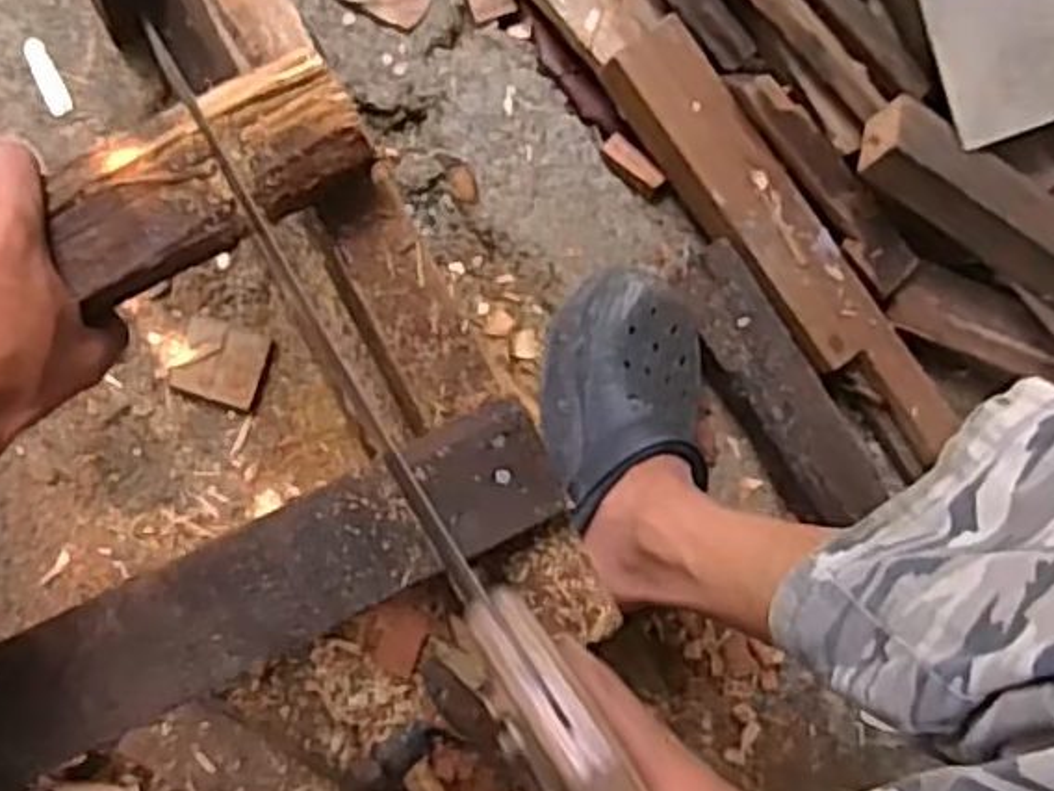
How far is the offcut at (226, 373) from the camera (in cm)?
81.8
